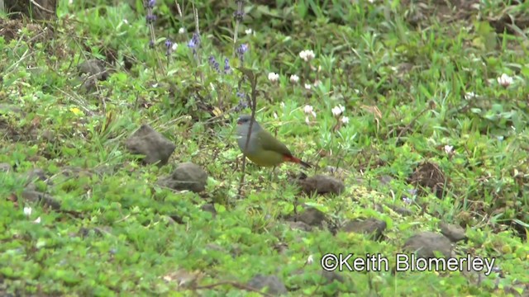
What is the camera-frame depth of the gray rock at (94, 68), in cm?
1486.7
